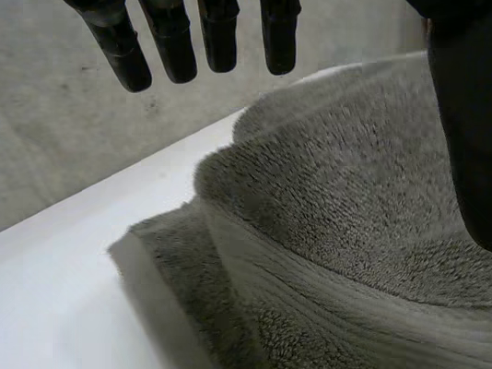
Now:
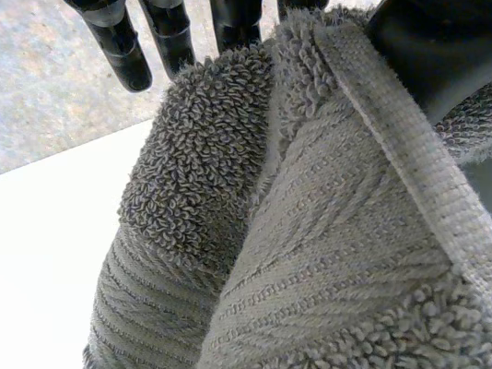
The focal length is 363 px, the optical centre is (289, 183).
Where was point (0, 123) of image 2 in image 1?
out of view
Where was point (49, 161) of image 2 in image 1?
out of view
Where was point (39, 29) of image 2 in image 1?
out of view
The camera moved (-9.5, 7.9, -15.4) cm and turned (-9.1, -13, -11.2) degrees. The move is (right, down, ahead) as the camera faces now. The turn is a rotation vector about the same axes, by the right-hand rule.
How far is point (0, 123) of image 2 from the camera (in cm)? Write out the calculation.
In image 1: out of view, so can't triangulate
Depth ~ 60.8 cm
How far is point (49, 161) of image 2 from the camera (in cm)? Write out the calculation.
In image 1: out of view, so can't triangulate
Depth ~ 63.4 cm
